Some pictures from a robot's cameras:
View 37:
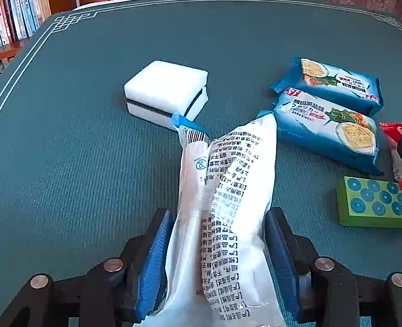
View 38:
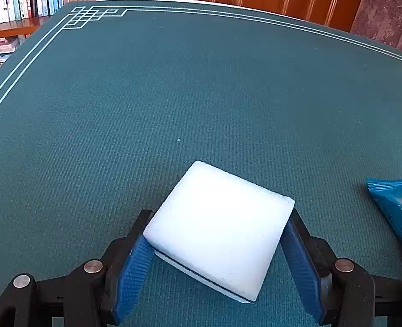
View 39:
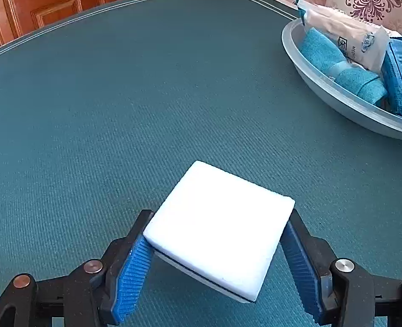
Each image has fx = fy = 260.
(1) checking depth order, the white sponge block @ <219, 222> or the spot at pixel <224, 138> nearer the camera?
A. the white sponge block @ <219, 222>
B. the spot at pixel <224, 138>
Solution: A
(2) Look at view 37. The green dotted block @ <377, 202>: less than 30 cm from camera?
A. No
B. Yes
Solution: B
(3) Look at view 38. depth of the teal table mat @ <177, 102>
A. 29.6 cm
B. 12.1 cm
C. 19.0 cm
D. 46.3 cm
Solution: C
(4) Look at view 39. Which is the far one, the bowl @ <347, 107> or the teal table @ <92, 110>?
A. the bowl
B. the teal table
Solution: B
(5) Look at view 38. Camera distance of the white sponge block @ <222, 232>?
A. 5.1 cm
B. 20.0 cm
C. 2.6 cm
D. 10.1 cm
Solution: D
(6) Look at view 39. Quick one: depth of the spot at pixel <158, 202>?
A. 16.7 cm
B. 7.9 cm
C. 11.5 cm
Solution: A
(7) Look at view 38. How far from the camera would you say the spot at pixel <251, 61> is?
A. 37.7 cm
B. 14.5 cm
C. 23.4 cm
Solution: C
